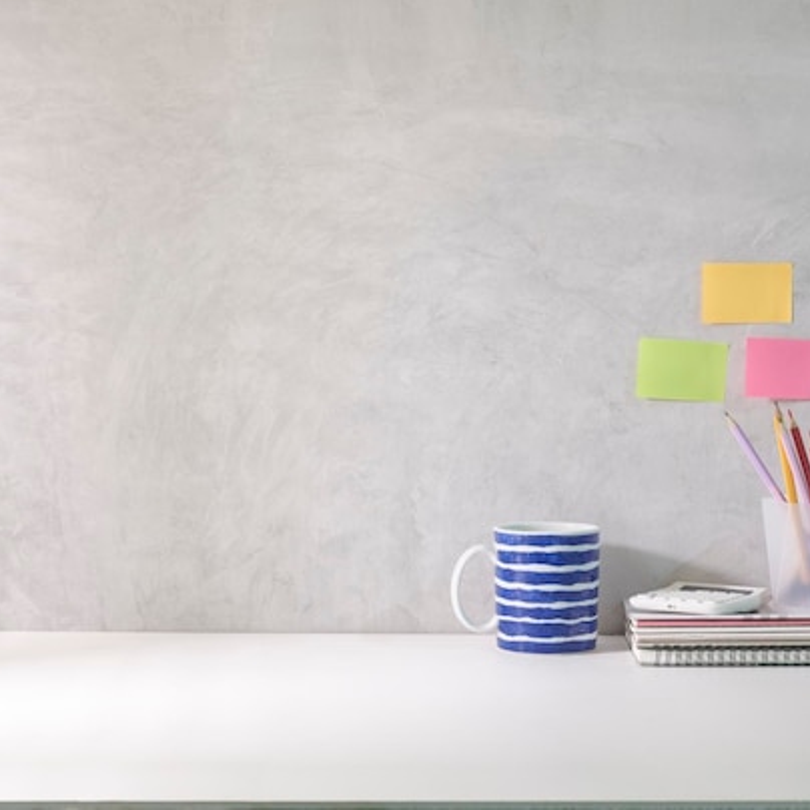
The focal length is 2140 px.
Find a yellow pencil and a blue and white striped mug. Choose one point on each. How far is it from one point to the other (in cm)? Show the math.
Yellow pencil: at (782, 456), depth ≈ 172.0 cm
Blue and white striped mug: at (538, 588), depth ≈ 167.2 cm
Gap across the image ≈ 22.3 cm
Depth gap = 172.0 - 167.2 = 4.8 cm
Distance = √(gap across the image² + depth gap²) = √(22.3² + 4.8²) = 22.8 cm
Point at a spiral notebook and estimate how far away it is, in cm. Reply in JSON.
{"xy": [770, 656], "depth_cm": 163.1}
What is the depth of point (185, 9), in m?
1.767
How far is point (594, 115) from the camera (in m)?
1.766
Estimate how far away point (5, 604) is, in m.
1.760
